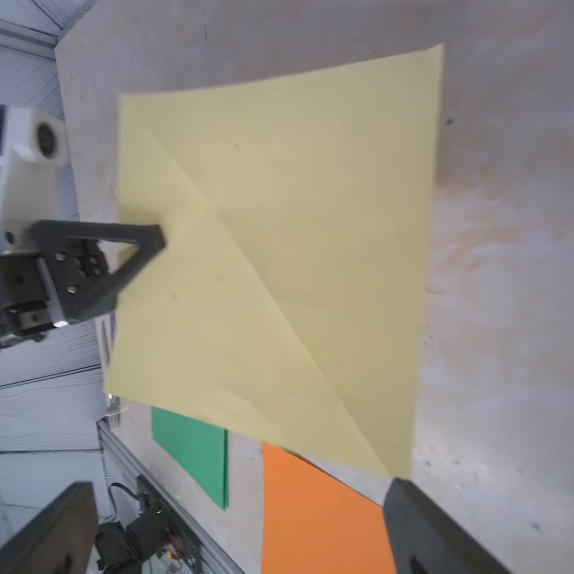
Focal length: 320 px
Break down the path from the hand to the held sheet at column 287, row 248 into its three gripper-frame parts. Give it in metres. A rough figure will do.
Right 0.02 metres; up 0.04 metres; forward 0.10 metres.
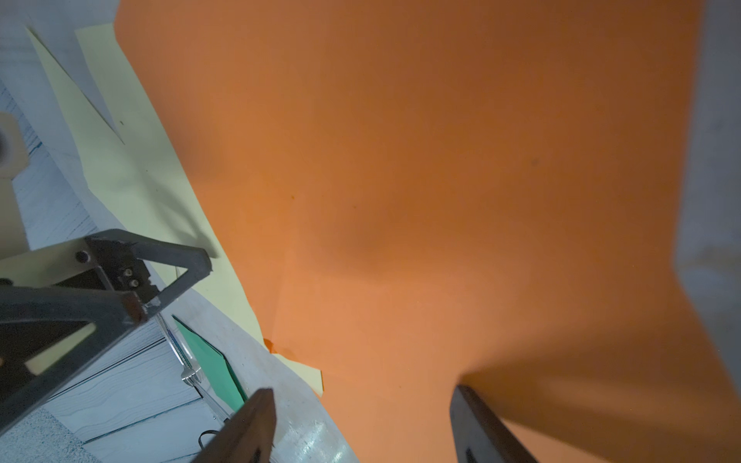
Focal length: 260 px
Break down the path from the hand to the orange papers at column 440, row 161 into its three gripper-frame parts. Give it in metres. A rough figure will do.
Right 0.02 metres; up 0.08 metres; back 0.00 metres.
